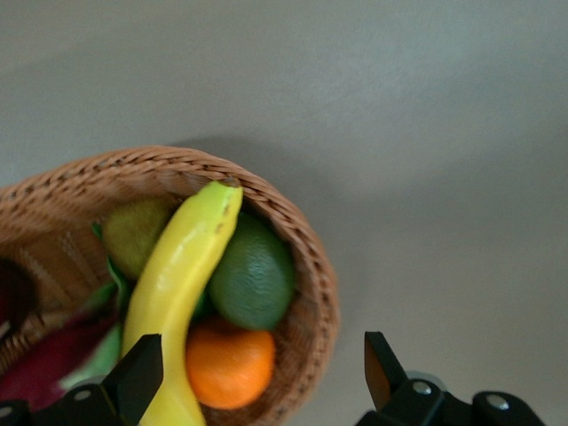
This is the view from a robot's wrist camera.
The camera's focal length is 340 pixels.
Q1. How far is the spot at pixel (439, 380) from where the picture was taken?
A1. 13.2 inches.

Q2. The spot at pixel (30, 210) is how far from the banana at (178, 285)? Not visible? Then just say not visible.
A2. 4.8 inches.

Q3. Distance between the spot at pixel (56, 339) and the spot at pixel (458, 392) please
A3. 14.4 inches.

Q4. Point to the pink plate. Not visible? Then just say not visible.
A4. not visible

